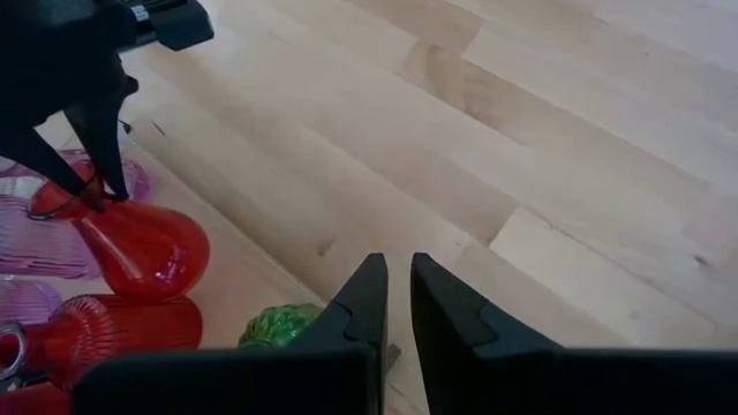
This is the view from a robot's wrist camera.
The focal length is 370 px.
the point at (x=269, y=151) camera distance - 39.0 cm
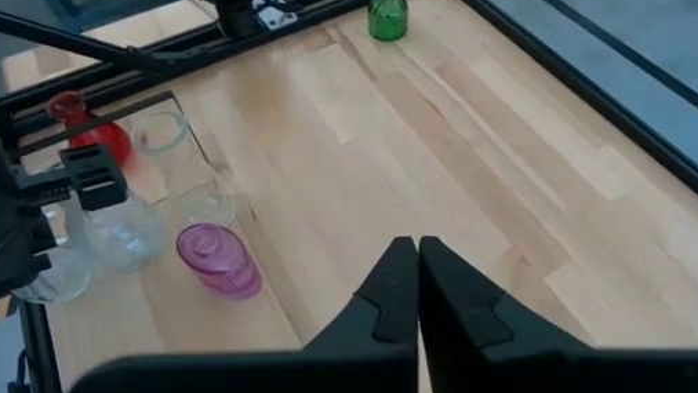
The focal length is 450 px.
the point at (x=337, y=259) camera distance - 51.4 cm
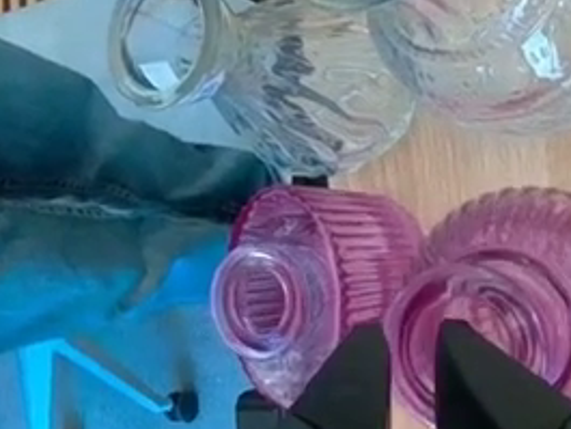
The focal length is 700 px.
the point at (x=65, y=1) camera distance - 182.1 cm
